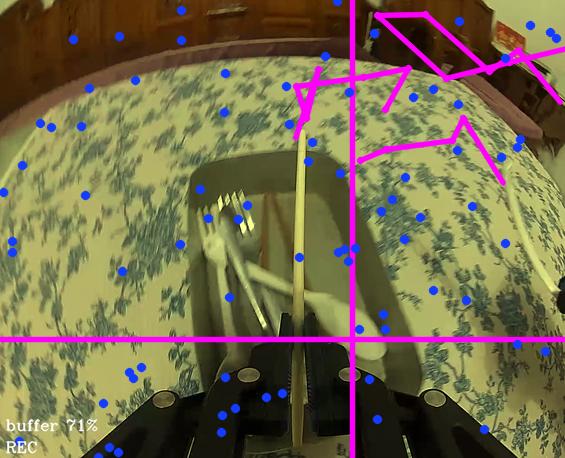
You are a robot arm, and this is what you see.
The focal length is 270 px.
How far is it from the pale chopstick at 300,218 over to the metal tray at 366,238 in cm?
around 6.3cm
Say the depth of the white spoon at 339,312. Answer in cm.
around 16.7cm
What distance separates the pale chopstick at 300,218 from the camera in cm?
around 15.5cm
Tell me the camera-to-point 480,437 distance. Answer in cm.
around 4.0cm
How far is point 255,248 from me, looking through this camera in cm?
around 22.8cm
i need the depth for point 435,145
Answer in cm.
around 34.6cm
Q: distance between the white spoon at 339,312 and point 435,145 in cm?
around 31.7cm
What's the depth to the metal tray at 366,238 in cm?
around 19.1cm
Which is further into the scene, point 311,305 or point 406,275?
point 406,275
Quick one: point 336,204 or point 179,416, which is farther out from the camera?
point 336,204
